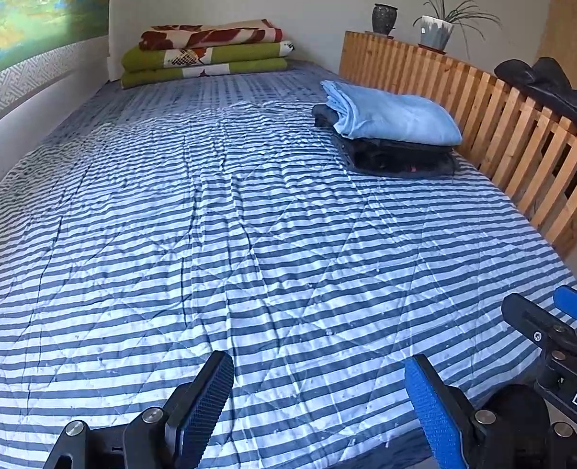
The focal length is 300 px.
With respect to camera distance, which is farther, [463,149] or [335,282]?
[463,149]

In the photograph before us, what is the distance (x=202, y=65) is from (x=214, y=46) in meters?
0.119

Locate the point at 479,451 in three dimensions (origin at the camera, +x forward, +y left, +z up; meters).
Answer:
(0.054, -0.054, -0.061)

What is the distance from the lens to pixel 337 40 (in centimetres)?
173.3

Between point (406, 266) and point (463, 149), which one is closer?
point (406, 266)

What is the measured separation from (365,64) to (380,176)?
956 millimetres

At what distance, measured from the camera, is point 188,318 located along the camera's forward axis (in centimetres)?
32.1

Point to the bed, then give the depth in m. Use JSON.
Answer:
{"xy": [231, 256], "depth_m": 0.398}

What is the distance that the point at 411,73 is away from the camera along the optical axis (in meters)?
0.922

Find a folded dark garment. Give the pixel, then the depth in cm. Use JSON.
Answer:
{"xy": [401, 155], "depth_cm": 54.5}

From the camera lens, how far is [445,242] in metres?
0.441

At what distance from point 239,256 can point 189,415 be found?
321 millimetres

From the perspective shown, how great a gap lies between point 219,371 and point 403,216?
448mm

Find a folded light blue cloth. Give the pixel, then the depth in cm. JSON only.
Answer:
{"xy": [394, 115], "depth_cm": 52.8}

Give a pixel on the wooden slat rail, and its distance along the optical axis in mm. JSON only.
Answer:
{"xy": [514, 127], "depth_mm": 562}

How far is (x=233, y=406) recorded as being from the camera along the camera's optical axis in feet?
0.811

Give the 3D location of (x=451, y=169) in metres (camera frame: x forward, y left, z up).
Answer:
(0.586, -0.361, 0.159)

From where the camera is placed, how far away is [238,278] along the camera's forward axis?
14.49 inches

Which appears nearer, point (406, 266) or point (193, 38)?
point (406, 266)

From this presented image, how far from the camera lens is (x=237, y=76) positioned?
1301mm

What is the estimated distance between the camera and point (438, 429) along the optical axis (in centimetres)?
7.4
